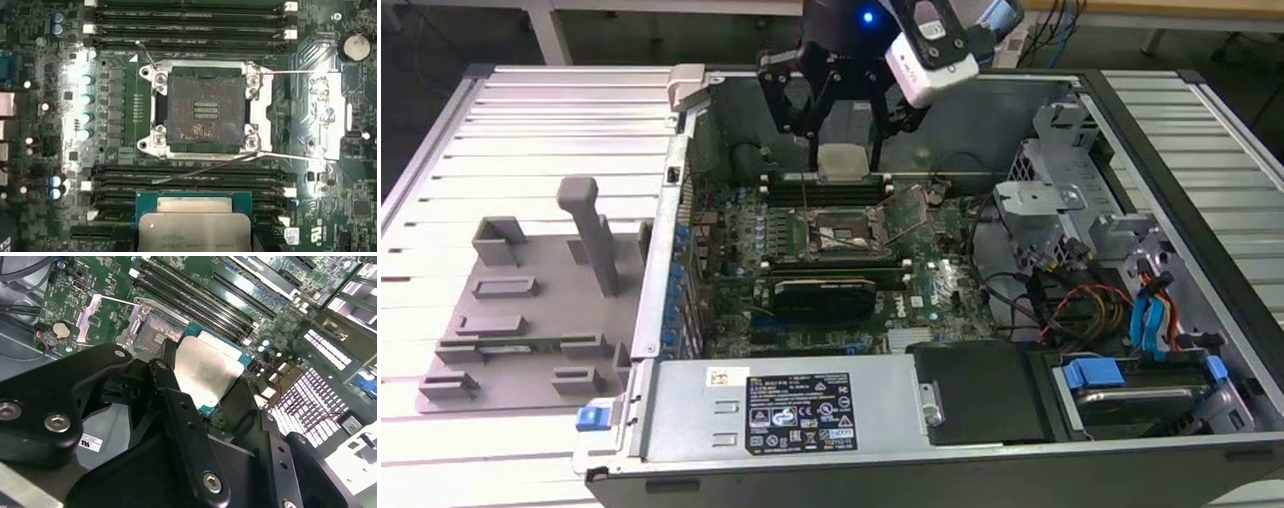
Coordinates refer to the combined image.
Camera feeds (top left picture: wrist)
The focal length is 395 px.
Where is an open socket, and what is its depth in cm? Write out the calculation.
Position in the image: (204, 110)
Edges: (150, 108), (265, 112)
Apparent span = sqrt((265 - 150)**2 + (112 - 108)**2) = 115 px
Real span ~ 8.7 cm
Depth = focal length * real span / apparent span = 395 * 8.7 / 115 = 29.9 cm
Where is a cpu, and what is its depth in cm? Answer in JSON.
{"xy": [194, 251], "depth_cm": 14.4}
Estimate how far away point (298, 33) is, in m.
0.305
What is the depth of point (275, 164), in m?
0.302
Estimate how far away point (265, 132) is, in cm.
29.8
